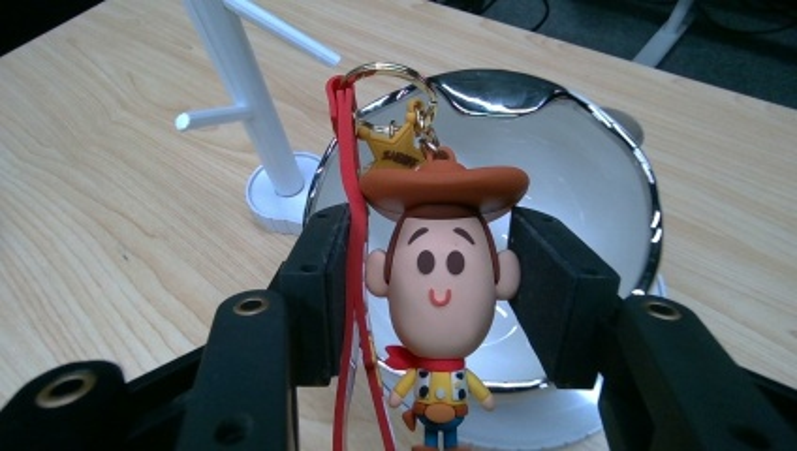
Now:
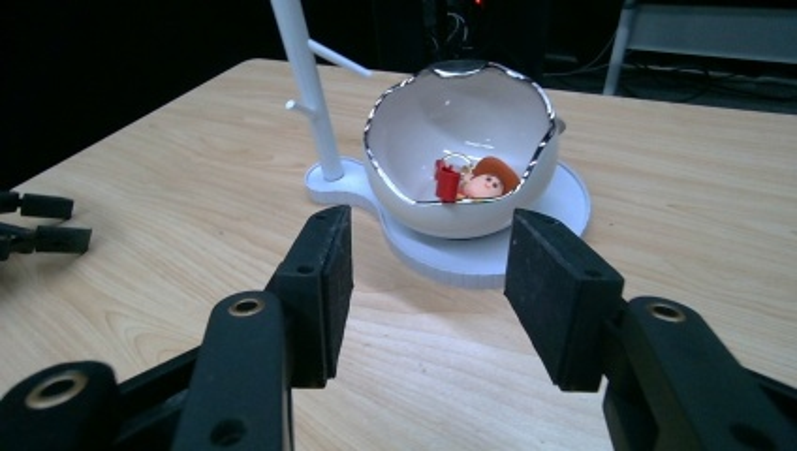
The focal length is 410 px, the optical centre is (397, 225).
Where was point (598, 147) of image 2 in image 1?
[691, 189]
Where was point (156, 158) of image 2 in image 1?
[66, 102]
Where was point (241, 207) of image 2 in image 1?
[160, 214]
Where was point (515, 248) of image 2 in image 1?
on the gripper
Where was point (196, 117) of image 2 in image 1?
[129, 35]
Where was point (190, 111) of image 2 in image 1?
[124, 23]
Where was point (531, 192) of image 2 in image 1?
hidden
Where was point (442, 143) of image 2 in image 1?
hidden
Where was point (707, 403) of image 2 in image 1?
on the gripper
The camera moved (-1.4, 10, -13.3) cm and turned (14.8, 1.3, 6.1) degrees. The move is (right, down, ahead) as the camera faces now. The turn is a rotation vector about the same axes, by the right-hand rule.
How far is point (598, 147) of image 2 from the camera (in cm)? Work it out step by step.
In image 1: (691, 189)
Lens distortion: small
Corrected for the turn = (691, 189) rotated by (-14.8, -1.3, -6.1) degrees = (678, 265)
Disparity in y = 265 - 147 = 118 px
Pixels from centre = 265 - 225 = 40 px
Depth = (focal length * move down - pixels from centre * move ahead) / disparity = (410 * 10 - 40 * (-13.3)) / 118 = (4100 - (-532)) / 118 = 4632 / 118 = 39.3 cm
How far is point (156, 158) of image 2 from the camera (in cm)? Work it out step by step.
In image 1: (66, 102)
Lens distortion: small
Corrected for the turn = (66, 102) rotated by (-14.8, -1.3, -6.1) degrees = (56, 245)
Disparity in x = 56 - 156 = -100 px
Pixels from centre = 56 - 397 = -341 px
Depth = (focal length * move right - pixels from centre * move ahead) / disparity = (410 * (-1.4) - (-341) * (-13.3)) / (-100) = (-574 - 4535.3) / (-100) = -5109.3 / (-100) = 51.1 cm
